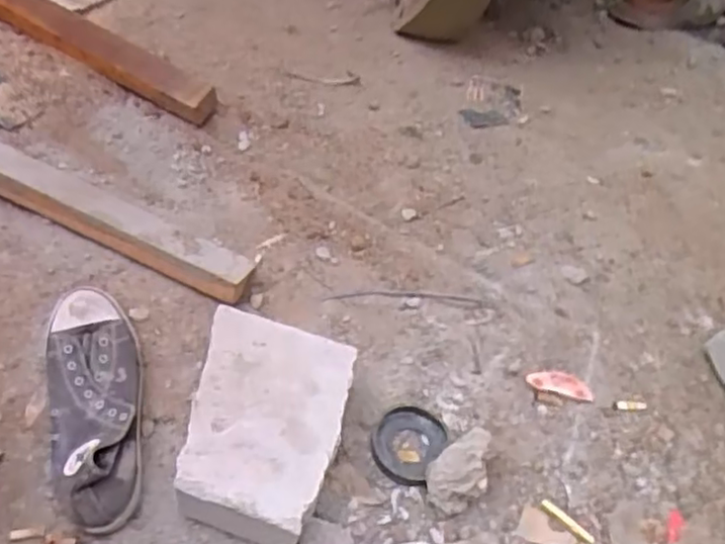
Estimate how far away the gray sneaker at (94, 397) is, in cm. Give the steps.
Edge pixels: (94, 287), (94, 535)
True size parallel to the image plane ≈ 26.0 cm
Size in the image = 535 - 287 = 248 px
Focal length ≈ 680 px
Depth = focal length × true size / size in the image = 680 × 26.0 / 248 = 71.3 cm
